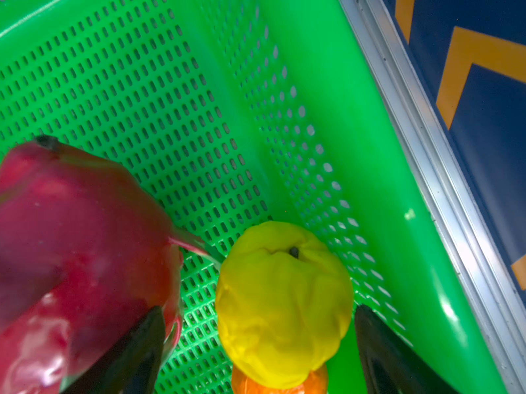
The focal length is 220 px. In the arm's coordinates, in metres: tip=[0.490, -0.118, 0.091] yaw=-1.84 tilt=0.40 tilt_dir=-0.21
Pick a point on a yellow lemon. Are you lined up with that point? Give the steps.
Yellow lemon: pixel (281, 299)
Spot straight below the gripper: (260, 317)
Error right in the image ≈ 0.009 m
Error up in the image ≈ 0.010 m
Image right, in the arm's axes = (cos(yaw), sin(yaw)) = (cos(-1.84), sin(-1.84)) = (-0.266, -0.964)
Image up, in the arm's axes = (-sin(yaw), cos(yaw)) = (0.964, -0.266)
Move = error right · image right + error up · image up = 0.009 · (-0.266, -0.964) + 0.010 · (0.964, -0.266) = (0.007, -0.011) m
Goal = tip + move = (0.490, -0.118) + (0.007, -0.011) = (0.497, -0.129) m
Length of the move = √(0.007² + (-0.011)²) = 0.013 m
Lined up (within 0.02 m)? 0.013 < 0.02, so yes
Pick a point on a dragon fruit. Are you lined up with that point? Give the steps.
Dragon fruit: pixel (56, 239)
Spot straight below the gripper: (260, 317)
Error right in the image ≈ -0.066 m
Error up in the image ≈ 0.037 m
Image right, in the arm's axes = (cos(yaw), sin(yaw)) = (cos(-1.84), sin(-1.84)) = (-0.266, -0.964)
Image up, in the arm's axes = (-sin(yaw), cos(yaw)) = (0.964, -0.266)
Move = error right · image right + error up · image up = -0.066 · (-0.266, -0.964) + 0.037 · (0.964, -0.266) = (0.053, 0.054) m
Goal = tip + move = (0.490, -0.118) + (0.053, 0.054) = (0.543, -0.064) m
Length of the move = √(0.053² + 0.054²) = 0.076 m
Lined up (within 0.02 m)? 0.076 ≥ 0.02, so no
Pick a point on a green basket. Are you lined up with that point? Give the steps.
Green basket: pixel (193, 102)
Spot straight below the gripper: (260, 317)
Error right in the image ≈ -0.050 m
Error up in the image ≈ 0.106 m
Image right, in the arm's axes = (cos(yaw), sin(yaw)) = (cos(-1.84), sin(-1.84)) = (-0.266, -0.964)
Image up, in the arm's axes = (-sin(yaw), cos(yaw)) = (0.964, -0.266)
Move = error right · image right + error up · image up = -0.050 · (-0.266, -0.964) + 0.106 · (0.964, -0.266) = (0.115, 0.020) m
Goal = tip + move = (0.490, -0.118) + (0.115, 0.020) = (0.605, -0.098) m
Length of the move = √(0.115² + 0.020²) = 0.117 m
Lined up (within 0.02 m)? 0.117 ≥ 0.02, so no
